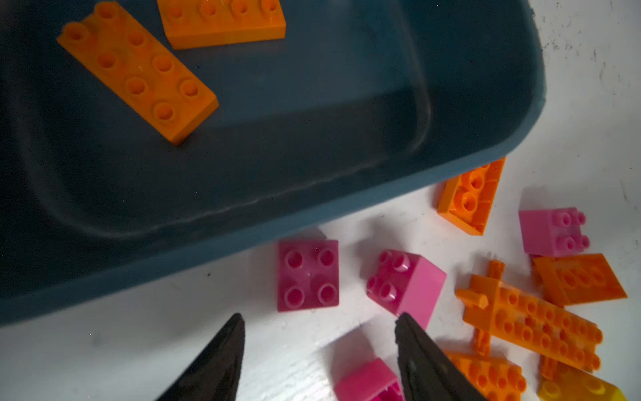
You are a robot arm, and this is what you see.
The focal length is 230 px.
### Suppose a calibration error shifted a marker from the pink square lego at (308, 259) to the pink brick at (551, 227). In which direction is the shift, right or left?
right

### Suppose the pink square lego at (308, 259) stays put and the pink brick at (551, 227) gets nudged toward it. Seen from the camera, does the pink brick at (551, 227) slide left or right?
left

